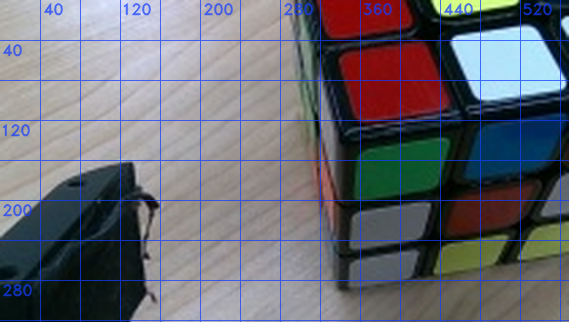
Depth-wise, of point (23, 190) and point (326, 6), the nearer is point (326, 6).
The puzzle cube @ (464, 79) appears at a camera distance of 8 cm.
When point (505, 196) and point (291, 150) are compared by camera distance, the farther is point (291, 150).
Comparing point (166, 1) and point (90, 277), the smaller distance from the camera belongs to point (90, 277).
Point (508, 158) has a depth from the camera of 9 cm.
